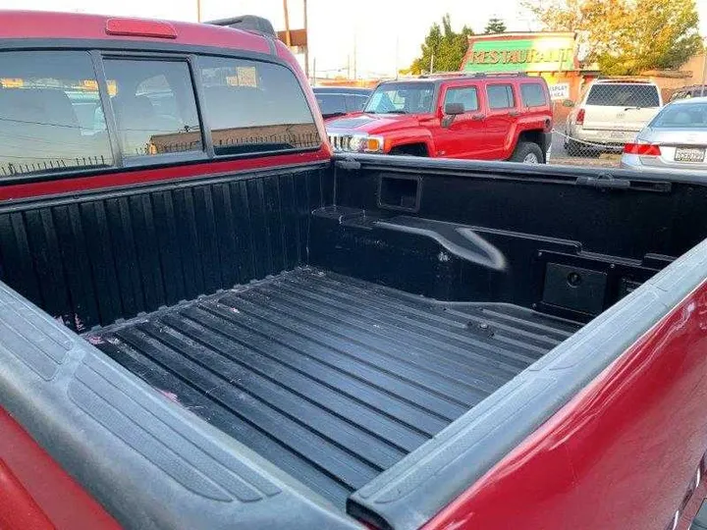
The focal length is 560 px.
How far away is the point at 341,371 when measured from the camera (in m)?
2.44

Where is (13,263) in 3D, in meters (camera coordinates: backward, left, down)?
(-2.36, 1.44, -0.01)

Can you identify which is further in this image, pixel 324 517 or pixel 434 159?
pixel 434 159

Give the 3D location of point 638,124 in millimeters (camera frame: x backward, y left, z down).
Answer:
(-12922, -6613, -3267)

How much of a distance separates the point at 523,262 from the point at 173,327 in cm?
186

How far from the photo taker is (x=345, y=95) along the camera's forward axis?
1248 cm

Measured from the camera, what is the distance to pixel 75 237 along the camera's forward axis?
254 centimetres

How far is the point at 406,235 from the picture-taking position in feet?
10.6

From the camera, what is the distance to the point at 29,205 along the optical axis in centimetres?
235

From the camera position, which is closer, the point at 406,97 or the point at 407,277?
the point at 407,277

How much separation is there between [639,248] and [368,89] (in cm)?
1181

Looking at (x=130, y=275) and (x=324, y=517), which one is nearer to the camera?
(x=324, y=517)

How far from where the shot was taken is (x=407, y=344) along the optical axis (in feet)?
8.87

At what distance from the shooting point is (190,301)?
10.1 feet

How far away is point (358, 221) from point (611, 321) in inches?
96.0

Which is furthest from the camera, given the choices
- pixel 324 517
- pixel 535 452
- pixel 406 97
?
pixel 406 97

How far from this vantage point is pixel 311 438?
199 centimetres

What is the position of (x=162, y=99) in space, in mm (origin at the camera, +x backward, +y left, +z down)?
(-2814, 964, -835)

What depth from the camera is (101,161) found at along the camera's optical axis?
257 centimetres

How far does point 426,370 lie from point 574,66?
69.9ft

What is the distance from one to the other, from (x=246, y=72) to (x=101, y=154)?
39.9 inches

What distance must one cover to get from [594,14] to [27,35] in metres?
30.9

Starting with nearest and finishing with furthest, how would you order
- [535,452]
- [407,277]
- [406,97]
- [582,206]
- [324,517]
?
1. [324,517]
2. [535,452]
3. [582,206]
4. [407,277]
5. [406,97]
